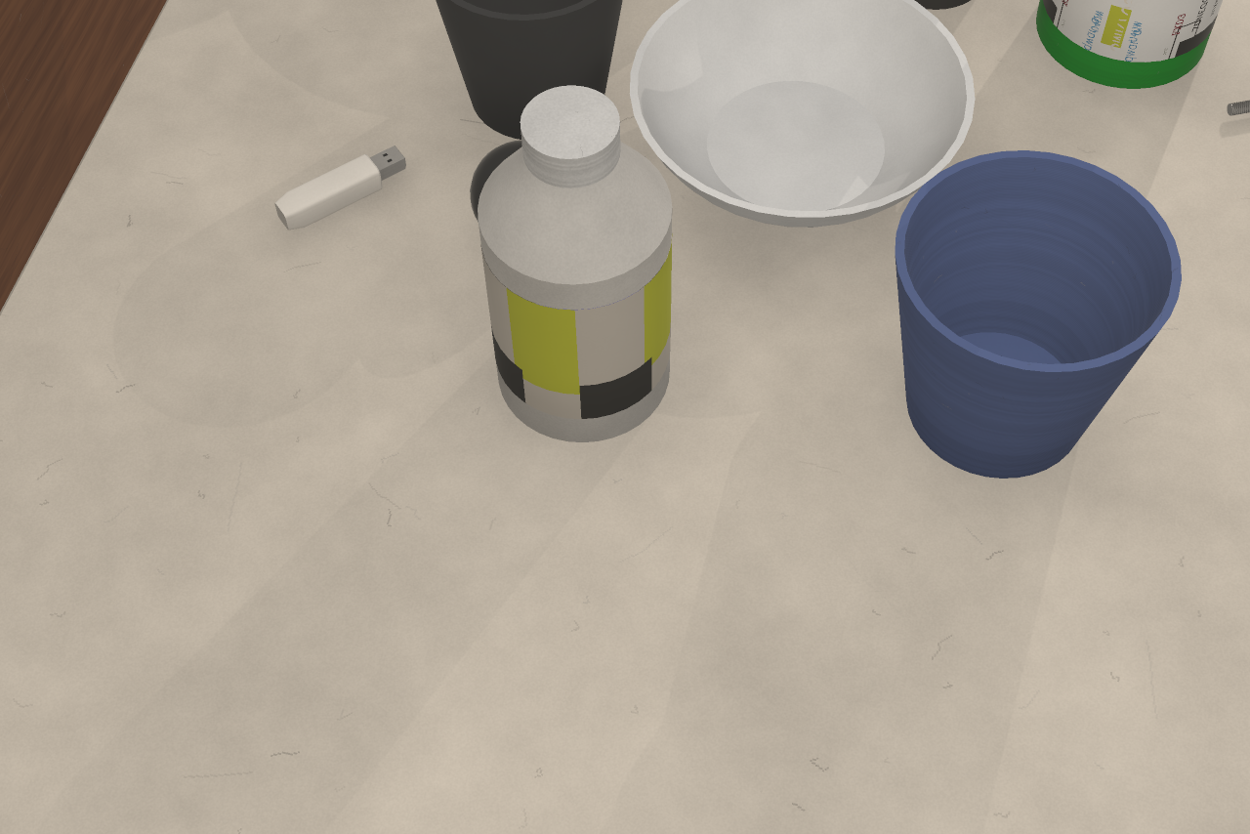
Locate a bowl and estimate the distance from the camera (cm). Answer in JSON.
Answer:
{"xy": [802, 104], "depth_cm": 70.5}

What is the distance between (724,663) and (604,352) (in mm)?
109

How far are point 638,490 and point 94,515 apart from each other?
0.614 feet

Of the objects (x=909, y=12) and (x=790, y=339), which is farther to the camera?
(x=909, y=12)

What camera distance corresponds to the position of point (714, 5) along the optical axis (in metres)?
0.699

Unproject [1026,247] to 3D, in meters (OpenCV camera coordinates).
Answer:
(0.139, -0.059, 0.611)

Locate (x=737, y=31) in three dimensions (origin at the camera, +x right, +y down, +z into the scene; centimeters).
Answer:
(4.5, -15.4, 70.6)

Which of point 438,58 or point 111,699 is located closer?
point 111,699

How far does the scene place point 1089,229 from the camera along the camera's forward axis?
594 millimetres

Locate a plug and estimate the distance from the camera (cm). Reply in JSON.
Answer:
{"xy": [338, 188], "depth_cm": 67.4}

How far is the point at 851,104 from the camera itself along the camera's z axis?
0.705 meters

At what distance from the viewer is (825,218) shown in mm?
631

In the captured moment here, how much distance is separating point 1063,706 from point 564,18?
0.966 feet

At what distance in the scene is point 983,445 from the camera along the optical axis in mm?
591

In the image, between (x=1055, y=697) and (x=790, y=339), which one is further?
(x=790, y=339)

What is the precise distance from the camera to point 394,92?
2.353ft

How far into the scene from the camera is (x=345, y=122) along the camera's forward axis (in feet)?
2.324

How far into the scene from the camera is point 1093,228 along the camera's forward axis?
23.33 inches

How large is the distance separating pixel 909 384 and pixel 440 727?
19.5 centimetres
